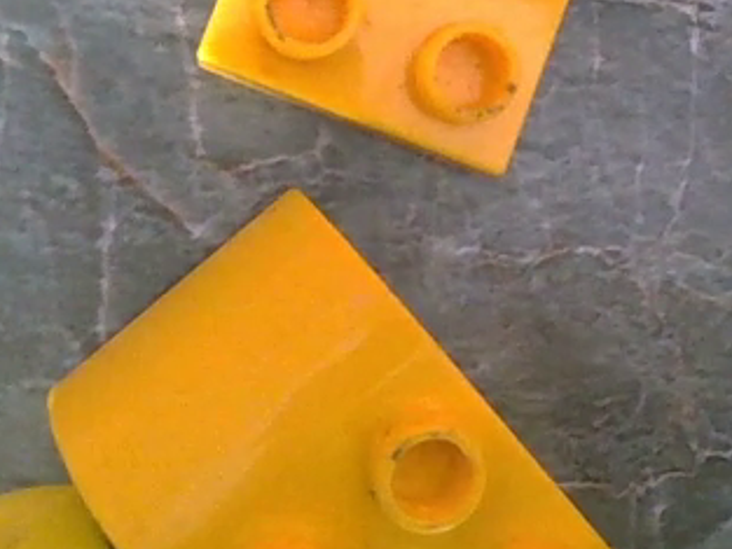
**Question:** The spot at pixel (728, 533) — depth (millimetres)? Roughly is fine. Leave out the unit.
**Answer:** 111

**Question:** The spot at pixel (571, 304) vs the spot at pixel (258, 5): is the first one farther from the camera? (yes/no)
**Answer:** Yes.

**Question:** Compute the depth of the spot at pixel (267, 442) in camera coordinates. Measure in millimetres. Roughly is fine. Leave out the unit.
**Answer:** 81

